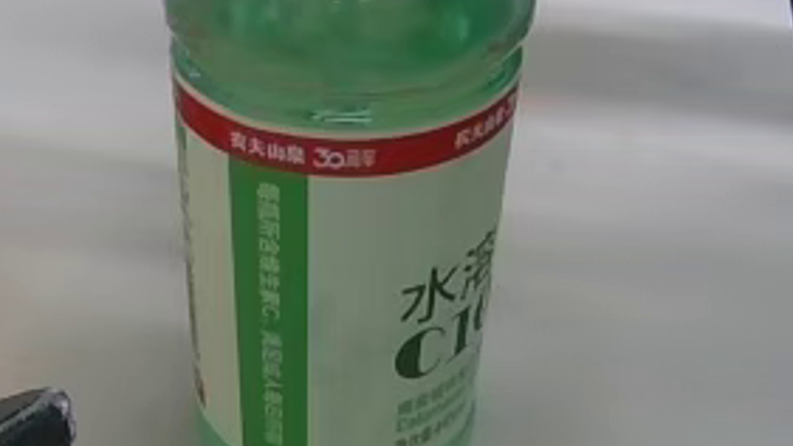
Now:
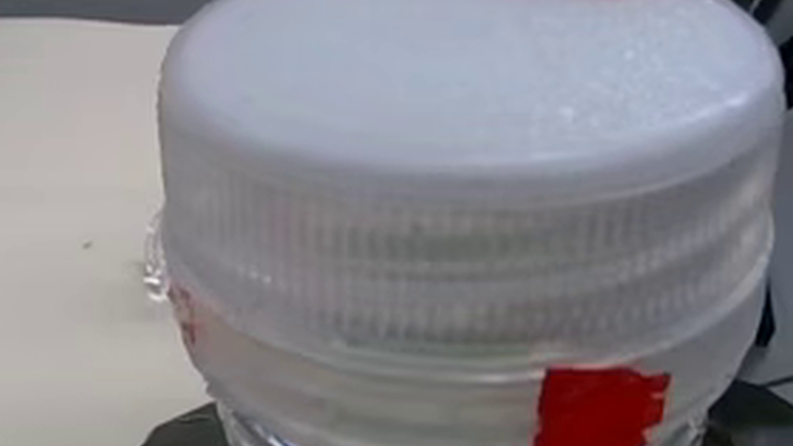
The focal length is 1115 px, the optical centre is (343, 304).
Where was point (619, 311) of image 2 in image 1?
out of view
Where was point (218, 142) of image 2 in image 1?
out of view
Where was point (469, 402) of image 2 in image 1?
out of view
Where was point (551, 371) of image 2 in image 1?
out of view
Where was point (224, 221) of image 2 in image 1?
out of view
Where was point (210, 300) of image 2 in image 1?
out of view
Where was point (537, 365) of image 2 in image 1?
out of view
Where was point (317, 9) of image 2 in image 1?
out of view
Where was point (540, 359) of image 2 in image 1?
out of view
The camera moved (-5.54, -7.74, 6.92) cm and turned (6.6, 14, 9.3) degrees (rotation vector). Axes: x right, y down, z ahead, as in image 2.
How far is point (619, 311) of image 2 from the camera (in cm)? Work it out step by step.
Match in image 1: out of view, so can't triangulate
Depth by eye ≈ 5.9 cm
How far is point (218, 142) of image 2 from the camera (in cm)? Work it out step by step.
Match in image 1: out of view, so can't triangulate
Depth by eye ≈ 6.0 cm
